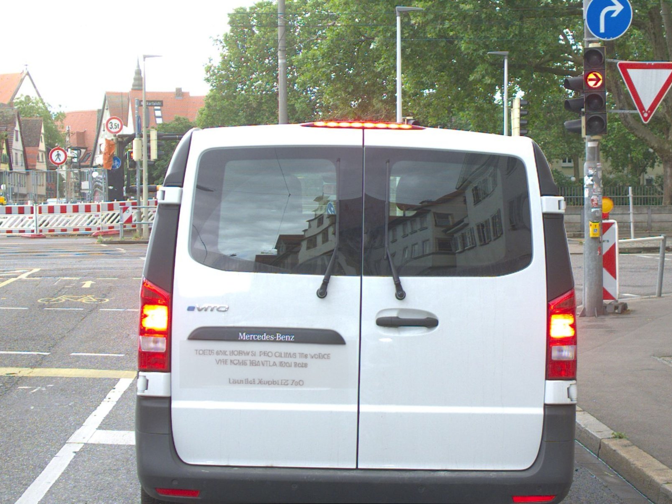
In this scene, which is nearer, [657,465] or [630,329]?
[657,465]

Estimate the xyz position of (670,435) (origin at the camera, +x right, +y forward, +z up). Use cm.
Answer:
(214, 920, -117)

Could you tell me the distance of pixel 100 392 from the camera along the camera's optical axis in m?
11.5

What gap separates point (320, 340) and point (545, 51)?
45273 millimetres

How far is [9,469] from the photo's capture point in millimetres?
8266

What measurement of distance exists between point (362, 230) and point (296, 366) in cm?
59

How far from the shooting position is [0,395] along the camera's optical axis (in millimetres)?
11182

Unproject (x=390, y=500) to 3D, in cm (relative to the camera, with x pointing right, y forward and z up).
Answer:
(21, 558, -96)

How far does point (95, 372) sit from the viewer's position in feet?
41.4

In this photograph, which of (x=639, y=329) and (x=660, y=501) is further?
(x=639, y=329)

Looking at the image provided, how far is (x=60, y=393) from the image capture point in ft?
37.1

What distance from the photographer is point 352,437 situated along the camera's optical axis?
225 inches

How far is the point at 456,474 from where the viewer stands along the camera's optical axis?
573 cm

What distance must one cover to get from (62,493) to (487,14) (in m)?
35.5

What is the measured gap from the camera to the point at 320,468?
573cm

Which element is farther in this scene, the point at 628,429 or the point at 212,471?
the point at 628,429

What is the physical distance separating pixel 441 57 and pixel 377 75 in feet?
13.4

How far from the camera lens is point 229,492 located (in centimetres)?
556

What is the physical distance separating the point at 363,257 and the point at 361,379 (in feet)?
1.58

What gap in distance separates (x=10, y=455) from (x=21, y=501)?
1.23 meters

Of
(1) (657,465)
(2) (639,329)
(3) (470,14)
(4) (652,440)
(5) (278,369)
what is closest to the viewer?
(5) (278,369)

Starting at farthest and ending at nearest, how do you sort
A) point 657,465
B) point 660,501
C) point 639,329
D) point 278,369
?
point 639,329
point 657,465
point 660,501
point 278,369

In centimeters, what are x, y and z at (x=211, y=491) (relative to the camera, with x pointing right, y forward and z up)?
(-49, 569, -94)
